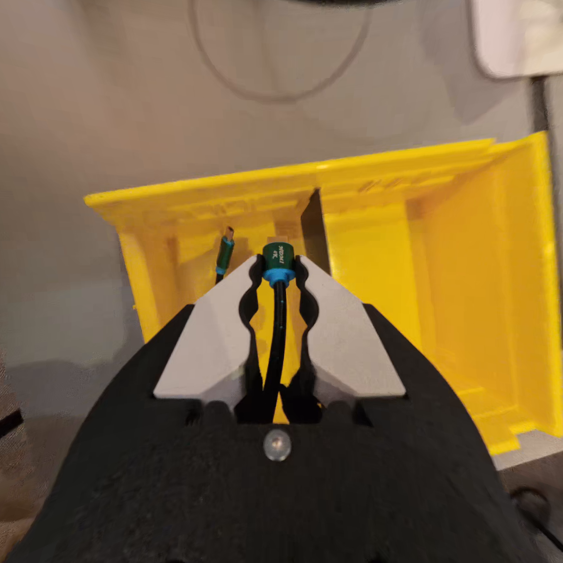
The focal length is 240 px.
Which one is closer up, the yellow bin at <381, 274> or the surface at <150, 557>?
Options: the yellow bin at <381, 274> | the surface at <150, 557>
the surface at <150, 557>
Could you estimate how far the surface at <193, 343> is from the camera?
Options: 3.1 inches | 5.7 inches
3.1 inches
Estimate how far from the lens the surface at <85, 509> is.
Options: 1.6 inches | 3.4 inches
1.6 inches
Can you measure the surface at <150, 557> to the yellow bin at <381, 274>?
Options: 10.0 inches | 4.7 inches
10.0 inches
